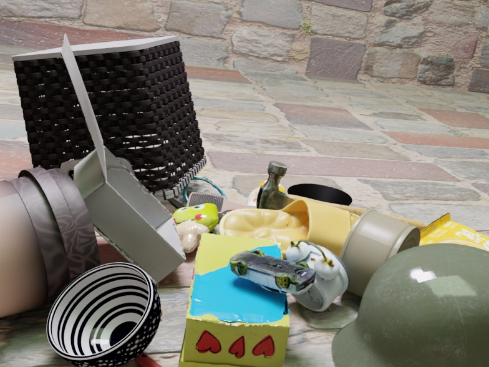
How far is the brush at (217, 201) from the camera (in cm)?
98.7
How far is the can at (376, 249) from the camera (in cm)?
83.0
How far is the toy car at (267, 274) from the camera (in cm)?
68.3
